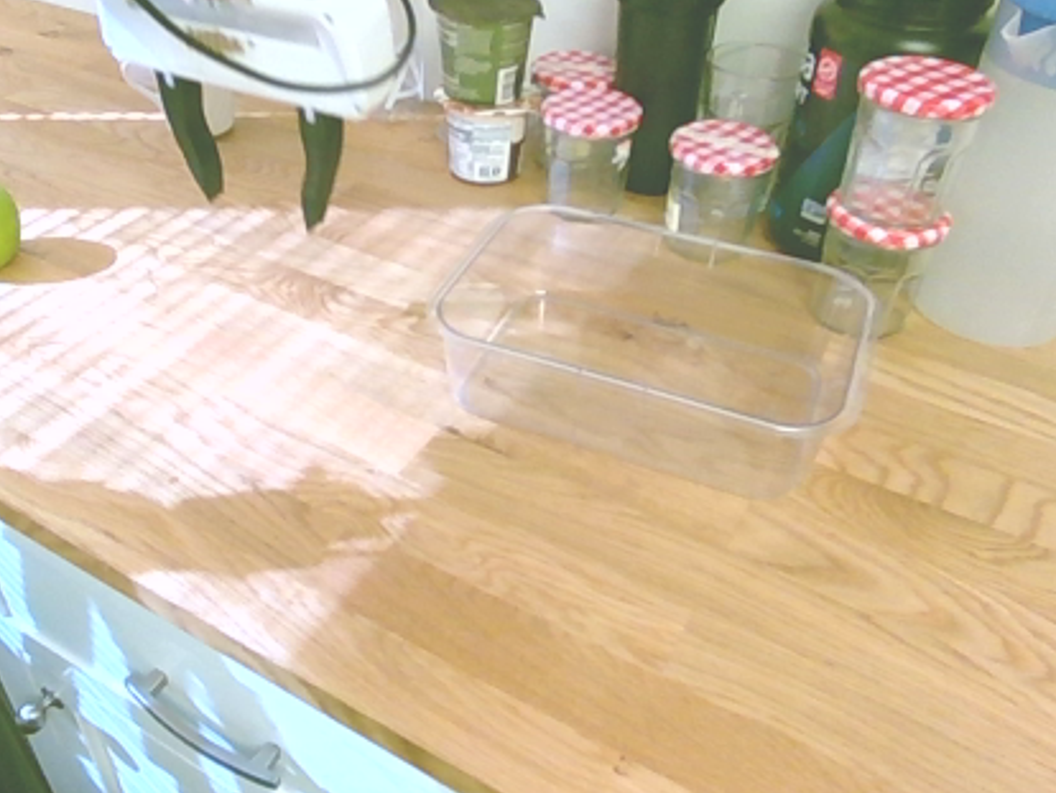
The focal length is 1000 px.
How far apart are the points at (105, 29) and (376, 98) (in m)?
0.191
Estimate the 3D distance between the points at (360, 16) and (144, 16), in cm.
15.2
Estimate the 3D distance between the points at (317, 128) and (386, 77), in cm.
5.6
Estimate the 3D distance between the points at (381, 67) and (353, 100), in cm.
2.5
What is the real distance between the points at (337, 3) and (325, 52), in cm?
3.4
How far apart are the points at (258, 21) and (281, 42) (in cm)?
1.8
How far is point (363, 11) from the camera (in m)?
0.545
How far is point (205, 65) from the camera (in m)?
0.607
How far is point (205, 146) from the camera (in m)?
0.671
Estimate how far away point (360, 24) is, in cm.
54.4
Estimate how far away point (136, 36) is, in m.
0.621
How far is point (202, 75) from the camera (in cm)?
61.4
